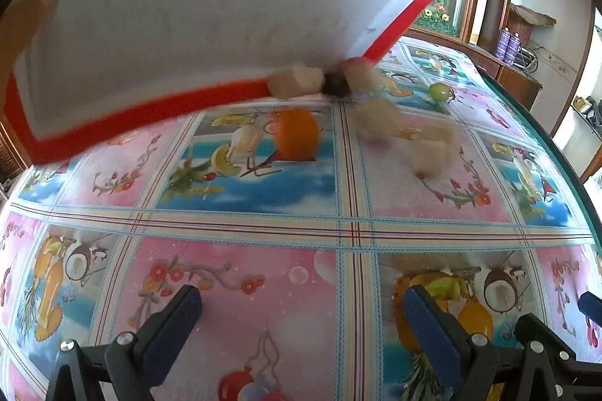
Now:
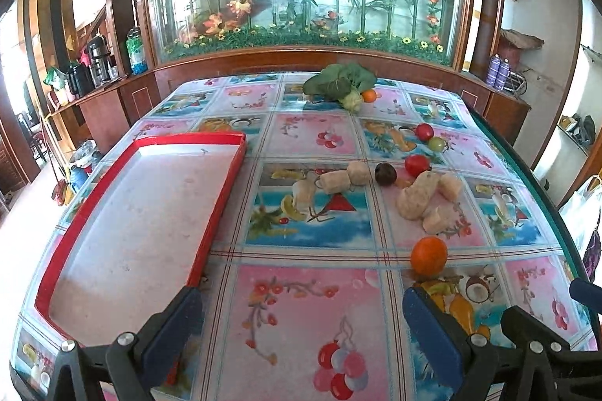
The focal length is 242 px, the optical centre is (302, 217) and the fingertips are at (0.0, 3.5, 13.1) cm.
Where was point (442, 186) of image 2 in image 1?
[447, 138]
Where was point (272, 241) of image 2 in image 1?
[188, 204]
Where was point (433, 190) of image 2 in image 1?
[435, 140]
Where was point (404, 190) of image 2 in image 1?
[393, 138]
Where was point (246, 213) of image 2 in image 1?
[169, 169]
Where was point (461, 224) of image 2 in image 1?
[476, 189]
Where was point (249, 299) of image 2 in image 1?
[142, 287]
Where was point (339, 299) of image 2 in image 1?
[263, 298]
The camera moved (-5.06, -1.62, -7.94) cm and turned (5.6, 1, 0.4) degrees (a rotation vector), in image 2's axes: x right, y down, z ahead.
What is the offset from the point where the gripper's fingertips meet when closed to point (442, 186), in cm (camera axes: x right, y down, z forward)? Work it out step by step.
Same point in image 1: (447, 138)
Lens distortion: too large to triangulate
Depth ≈ 25.6 cm
Right of the camera ≈ 17.0 cm
Down from the camera ≈ -3.7 cm
Offset = (right, down, depth) − fingertips = (17.0, -3.7, 25.6) − (0.0, 3.5, 13.1) = (17.0, -7.2, 12.5) cm
Between the fingers? no
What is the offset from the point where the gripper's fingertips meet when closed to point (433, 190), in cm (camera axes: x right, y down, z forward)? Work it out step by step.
Same point in image 1: (435, 140)
Lens distortion: too large to triangulate
Depth ≈ 24.9 cm
Right of the camera ≈ 15.3 cm
Down from the camera ≈ -3.2 cm
Offset = (right, down, depth) − fingertips = (15.3, -3.2, 24.9) − (0.0, 3.5, 13.1) = (15.3, -6.7, 11.8) cm
Between the fingers? no
